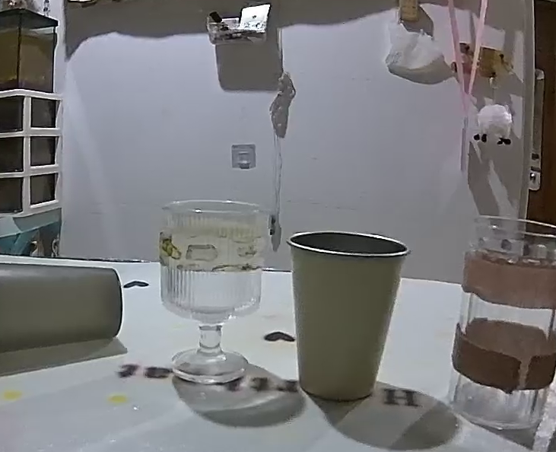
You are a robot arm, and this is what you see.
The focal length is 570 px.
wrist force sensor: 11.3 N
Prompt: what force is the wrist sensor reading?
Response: the wrist force sensor reads 11.3 N.

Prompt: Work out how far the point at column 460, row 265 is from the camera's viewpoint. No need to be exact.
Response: The depth of the point at column 460, row 265 is 1.3m.

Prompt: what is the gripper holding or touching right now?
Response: no gripper is visible in the photo, and nothing can be seen being held.

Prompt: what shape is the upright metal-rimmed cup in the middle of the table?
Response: it's a tapered cylinder, wider at the top than at the bottom.

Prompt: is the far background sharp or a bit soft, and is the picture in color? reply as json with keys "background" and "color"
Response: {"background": "a bit soft", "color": true}

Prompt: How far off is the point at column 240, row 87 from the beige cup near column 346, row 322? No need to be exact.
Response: As the crow flies, the beige cup near column 346, row 322 to the point at column 240, row 87 is 1.0m.

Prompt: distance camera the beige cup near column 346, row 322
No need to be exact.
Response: The scene depth at the beige cup near column 346, row 322 is 0.4m.

